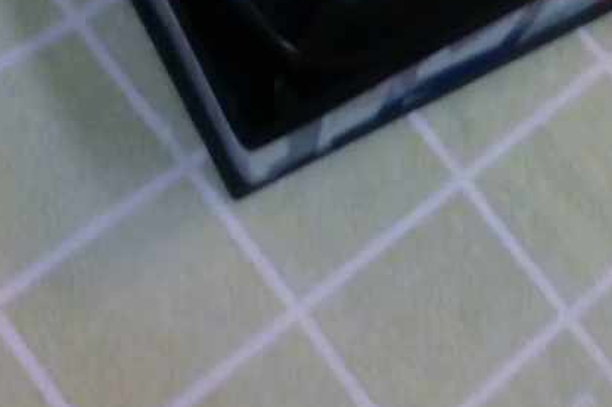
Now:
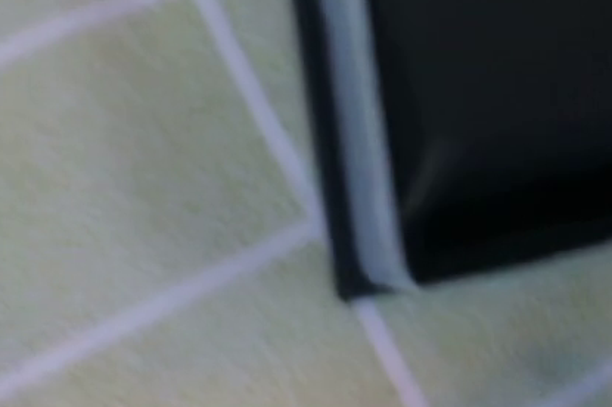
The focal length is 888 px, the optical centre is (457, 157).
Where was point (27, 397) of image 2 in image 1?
[15, 293]
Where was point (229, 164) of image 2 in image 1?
[121, 135]
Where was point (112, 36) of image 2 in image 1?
[35, 67]
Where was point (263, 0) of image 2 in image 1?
[129, 30]
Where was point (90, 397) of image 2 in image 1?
[55, 287]
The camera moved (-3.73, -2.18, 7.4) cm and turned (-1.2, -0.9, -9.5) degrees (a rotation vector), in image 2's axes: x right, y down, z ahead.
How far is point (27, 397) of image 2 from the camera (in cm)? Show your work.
In image 1: (15, 293)
Lens distortion: small
With the camera's turn undone = (15, 293) rotated by (1.2, 0.9, 9.5) degrees = (18, 200)
Parallax in y = 200 - 397 = -197 px
Pixels from centre = 200 - 157 = 43 px
Depth = (focal length · move down - pixels from centre · move ahead) / parallax = (888 · (-2.18) - 43 · 7.4) / (-197) = (-1935.84 - 318.2) / (-197) = -2254.04 / (-197) = 11.4 cm
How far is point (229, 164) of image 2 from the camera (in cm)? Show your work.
In image 1: (121, 135)
Lens distortion: small
With the camera's turn undone = (121, 135) rotated by (1.2, 0.9, 9.5) degrees = (146, 63)
Parallax in y = 63 - 164 = -101 px
Pixels from centre = 63 - 157 = -94 px
Depth = (focal length · move down - pixels from centre · move ahead) / parallax = (888 · (-2.18) - (-94) · 7.4) / (-101) = (-1935.84 - (-695.6)) / (-101) = -1240.24 / (-101) = 12.3 cm
